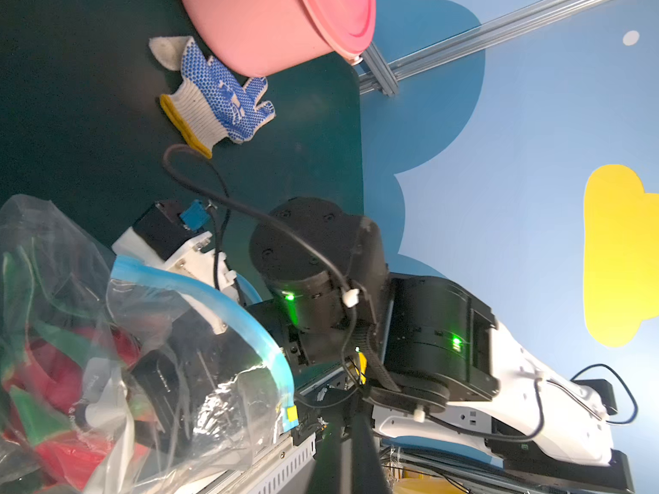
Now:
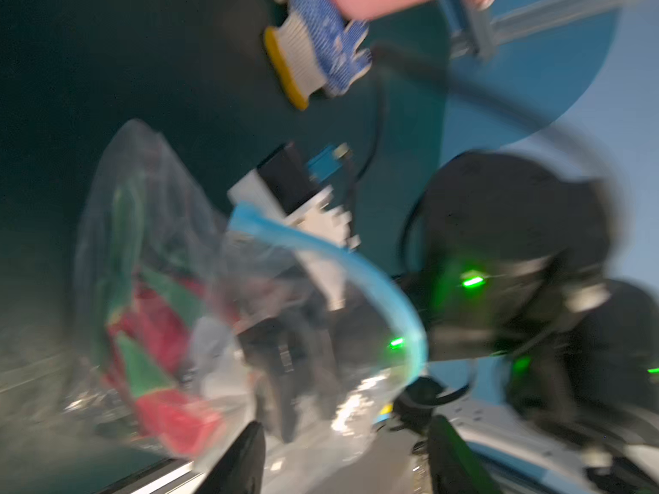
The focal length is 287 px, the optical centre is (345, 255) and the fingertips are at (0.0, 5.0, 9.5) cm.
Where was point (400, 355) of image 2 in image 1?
[256, 363]
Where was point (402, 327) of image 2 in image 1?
[251, 340]
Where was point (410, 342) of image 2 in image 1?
[261, 351]
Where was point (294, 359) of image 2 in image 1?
[168, 381]
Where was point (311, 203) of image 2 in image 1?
[185, 248]
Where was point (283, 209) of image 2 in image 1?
[160, 255]
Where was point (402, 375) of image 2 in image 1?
[262, 379]
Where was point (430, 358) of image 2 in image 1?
[300, 363]
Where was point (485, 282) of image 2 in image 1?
[297, 296]
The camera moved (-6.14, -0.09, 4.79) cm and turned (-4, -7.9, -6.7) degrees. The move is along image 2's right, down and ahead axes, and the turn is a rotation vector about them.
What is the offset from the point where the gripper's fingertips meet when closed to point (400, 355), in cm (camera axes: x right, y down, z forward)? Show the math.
In image 1: (256, 363)
Lens distortion: small
Without the rotation = (256, 363) rotated by (4, 7.9, 6.7) degrees = (289, 329)
Disparity in x = 289 − 400 = -111 px
Pixels from centre = 289 − 345 = -56 px
Depth = (focal length × move right − pixels from centre × move ahead) / disparity = (287 × (-6.14) − (-56) × 4.79) / (-111) = (-1762.18 − (-268.24)) / (-111) = -1493.94 / (-111) = 13.5 cm
Right of the camera ≈ 2.6 cm
Down from the camera ≈ 4.4 cm
Offset = (right, down, depth) − fingertips = (2.6, 4.4, 13.5) − (0.0, 5.0, 9.5) = (2.6, -0.6, 4.0) cm
Would the fingertips close on that exact spot? no
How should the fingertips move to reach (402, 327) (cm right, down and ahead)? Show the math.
In image 1: (251, 340)
Lens distortion: small
Without the rotation = (251, 340) rotated by (4, 7.9, 6.7) degrees = (287, 307)
Disparity in x = 287 − 402 = -115 px
Pixels from centre = 287 − 345 = -58 px
Depth = (focal length × move right − pixels from centre × move ahead) / disparity = (287 × (-6.14) − (-58) × 4.79) / (-115) = (-1762.18 − (-277.82)) / (-115) = -1484.36 / (-115) = 12.9 cm
Right of the camera ≈ 2.6 cm
Down from the camera ≈ 3.0 cm
Offset = (right, down, depth) − fingertips = (2.6, 3.0, 12.9) − (0.0, 5.0, 9.5) = (2.6, -2.0, 3.4) cm
Would the fingertips close on that exact spot? no
